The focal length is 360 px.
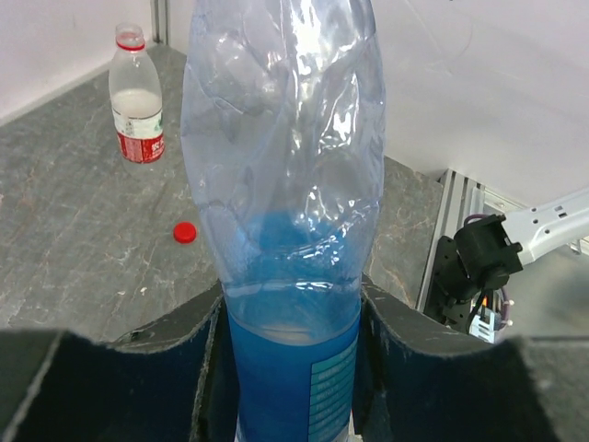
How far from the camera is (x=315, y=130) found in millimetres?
75

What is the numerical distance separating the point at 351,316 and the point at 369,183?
0.032m

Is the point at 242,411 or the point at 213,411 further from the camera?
the point at 242,411

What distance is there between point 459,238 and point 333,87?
0.490 metres

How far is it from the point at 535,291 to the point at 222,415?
0.717m

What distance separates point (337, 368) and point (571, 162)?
32.35 inches

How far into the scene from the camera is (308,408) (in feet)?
0.283

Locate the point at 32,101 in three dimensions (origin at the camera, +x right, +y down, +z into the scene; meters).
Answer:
(-0.457, -0.206, 0.609)

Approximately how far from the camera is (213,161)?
3.20 inches

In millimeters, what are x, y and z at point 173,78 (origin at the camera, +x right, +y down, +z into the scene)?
(-261, -296, 738)

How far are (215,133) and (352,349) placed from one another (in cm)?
6.2

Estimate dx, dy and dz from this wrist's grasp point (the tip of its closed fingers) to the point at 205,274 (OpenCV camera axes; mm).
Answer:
(-129, 54, 350)

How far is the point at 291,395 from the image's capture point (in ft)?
0.278

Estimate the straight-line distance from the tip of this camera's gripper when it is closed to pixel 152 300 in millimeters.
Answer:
371

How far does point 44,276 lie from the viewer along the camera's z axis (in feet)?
1.448

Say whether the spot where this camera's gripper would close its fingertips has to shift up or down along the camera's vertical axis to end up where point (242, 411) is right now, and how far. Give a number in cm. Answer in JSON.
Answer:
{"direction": "down", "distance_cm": 3.6}

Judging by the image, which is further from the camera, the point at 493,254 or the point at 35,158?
the point at 35,158

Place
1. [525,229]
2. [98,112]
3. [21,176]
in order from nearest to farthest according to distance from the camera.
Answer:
1. [525,229]
2. [21,176]
3. [98,112]

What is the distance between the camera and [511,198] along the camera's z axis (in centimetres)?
79.3

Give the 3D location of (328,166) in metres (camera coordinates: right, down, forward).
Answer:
(0.006, -0.012, 0.077)

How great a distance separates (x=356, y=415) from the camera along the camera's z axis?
101 mm

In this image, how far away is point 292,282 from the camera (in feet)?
0.259

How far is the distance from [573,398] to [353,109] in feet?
0.210

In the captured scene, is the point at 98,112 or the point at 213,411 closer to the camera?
the point at 213,411

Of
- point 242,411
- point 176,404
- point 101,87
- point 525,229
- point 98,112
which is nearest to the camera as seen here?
point 176,404

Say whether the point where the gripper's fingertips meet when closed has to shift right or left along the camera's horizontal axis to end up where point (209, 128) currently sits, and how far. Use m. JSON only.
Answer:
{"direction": "left", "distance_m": 0.019}

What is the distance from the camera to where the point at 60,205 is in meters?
0.503
